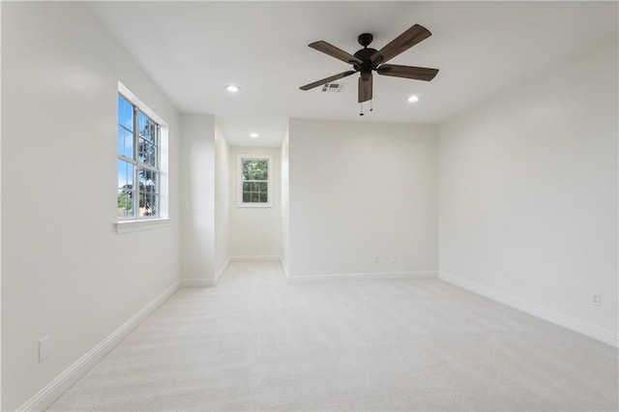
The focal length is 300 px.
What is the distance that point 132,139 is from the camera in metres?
3.02

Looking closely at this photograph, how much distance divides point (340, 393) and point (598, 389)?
160cm

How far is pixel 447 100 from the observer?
3.87 m

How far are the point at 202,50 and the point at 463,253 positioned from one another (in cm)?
418

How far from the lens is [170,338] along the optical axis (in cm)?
260

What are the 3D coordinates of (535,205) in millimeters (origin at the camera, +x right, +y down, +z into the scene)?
(2410, -5, 3188)

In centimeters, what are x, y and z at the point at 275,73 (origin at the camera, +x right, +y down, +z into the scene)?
(-35, -136, 306)

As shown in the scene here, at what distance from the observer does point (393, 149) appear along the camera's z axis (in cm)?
493

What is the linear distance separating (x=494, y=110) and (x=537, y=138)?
0.74 m

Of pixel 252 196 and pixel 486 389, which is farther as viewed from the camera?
pixel 252 196

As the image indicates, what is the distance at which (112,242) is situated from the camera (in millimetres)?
2365

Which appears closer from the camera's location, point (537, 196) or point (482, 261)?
point (537, 196)

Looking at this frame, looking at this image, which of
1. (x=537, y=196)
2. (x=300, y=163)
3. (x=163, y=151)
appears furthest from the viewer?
(x=300, y=163)

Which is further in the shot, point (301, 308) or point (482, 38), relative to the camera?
point (301, 308)

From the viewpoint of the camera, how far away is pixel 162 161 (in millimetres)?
3807

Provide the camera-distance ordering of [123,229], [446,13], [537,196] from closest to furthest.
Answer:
1. [446,13]
2. [123,229]
3. [537,196]

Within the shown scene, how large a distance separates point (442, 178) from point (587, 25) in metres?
2.77

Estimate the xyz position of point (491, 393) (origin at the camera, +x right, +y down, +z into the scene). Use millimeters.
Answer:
(1105, 1134, 1810)

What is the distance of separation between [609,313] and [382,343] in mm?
1922

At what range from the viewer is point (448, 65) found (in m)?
2.93

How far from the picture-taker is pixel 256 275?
521 cm

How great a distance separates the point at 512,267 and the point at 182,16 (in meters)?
4.12

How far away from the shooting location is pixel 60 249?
5.80ft
